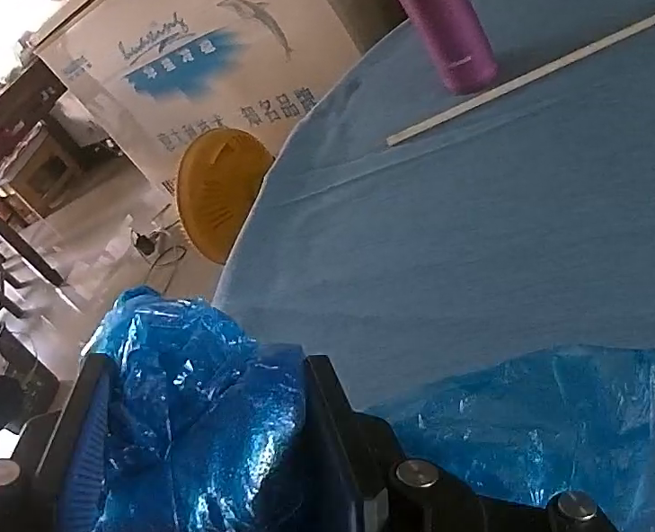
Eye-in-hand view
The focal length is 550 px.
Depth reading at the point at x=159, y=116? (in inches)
63.3 inches.

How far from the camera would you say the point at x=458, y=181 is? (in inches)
18.0 inches.

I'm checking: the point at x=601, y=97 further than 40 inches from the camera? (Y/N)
N.

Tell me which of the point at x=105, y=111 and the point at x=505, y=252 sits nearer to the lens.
The point at x=505, y=252.

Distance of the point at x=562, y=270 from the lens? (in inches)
13.7 inches.

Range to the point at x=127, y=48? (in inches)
55.3 inches.

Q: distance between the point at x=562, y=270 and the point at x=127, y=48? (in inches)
55.8 inches.

